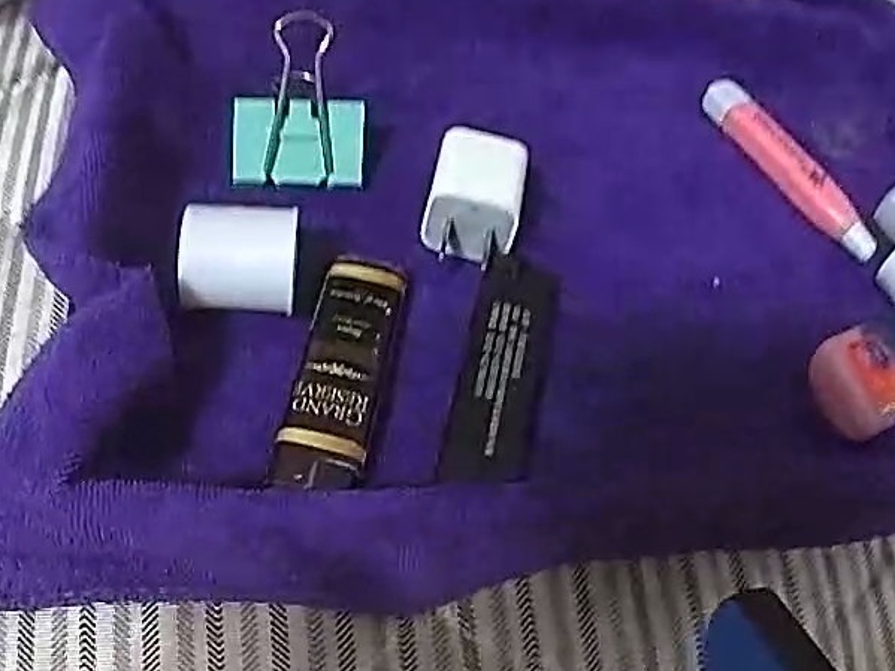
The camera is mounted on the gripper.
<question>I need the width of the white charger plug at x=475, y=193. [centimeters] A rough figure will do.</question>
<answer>3 cm</answer>
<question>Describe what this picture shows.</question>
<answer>Several small items, including a binder clip, a white plug adapter and a dark brown item with gold bands, are laid out on a purple cloth over striped fabric.</answer>
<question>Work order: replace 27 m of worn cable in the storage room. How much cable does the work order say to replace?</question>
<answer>The work order says to replace 27 m of cable.</answer>
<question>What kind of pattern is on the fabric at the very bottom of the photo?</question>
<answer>It has light and dark stripes, some with a zigzag, herringbone-like look.</answer>
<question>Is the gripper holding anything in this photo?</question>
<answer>No, nothing can be seen held in the gripper.</answer>
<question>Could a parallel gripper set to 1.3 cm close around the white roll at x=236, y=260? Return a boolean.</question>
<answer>false</answer>
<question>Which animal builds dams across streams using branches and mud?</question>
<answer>The beaver</answer>
